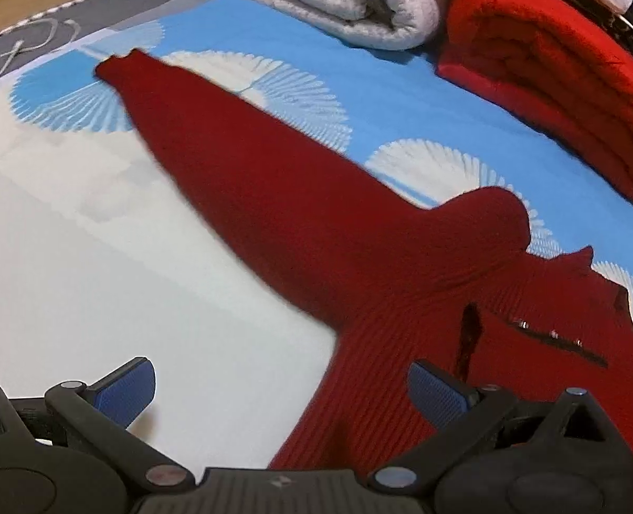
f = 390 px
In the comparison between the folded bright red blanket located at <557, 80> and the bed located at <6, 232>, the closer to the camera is the bed.
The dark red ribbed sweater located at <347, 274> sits 275 mm from the camera.
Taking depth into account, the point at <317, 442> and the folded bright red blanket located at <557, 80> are 699 mm apart.
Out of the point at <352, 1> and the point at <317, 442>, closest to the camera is the point at <317, 442>.
